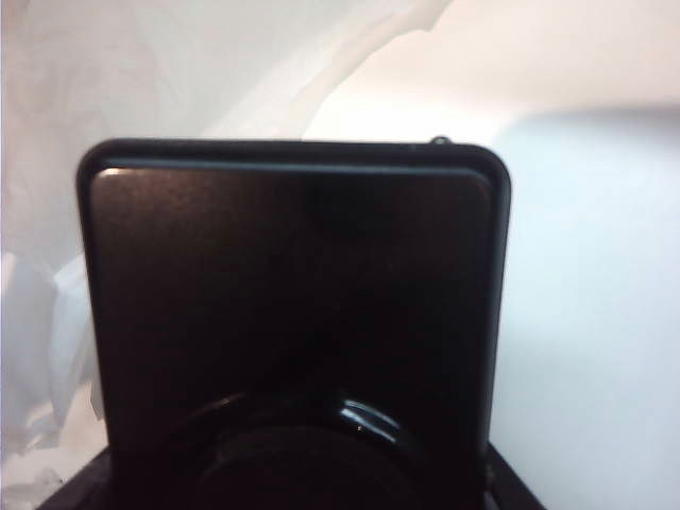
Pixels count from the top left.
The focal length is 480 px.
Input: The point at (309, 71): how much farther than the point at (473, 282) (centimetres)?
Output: 11.3 centimeters
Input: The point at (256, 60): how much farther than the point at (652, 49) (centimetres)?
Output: 6.2 centimeters
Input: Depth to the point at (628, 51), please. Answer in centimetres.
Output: 14.1 centimeters
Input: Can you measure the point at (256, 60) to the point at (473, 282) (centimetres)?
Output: 16.1 centimeters
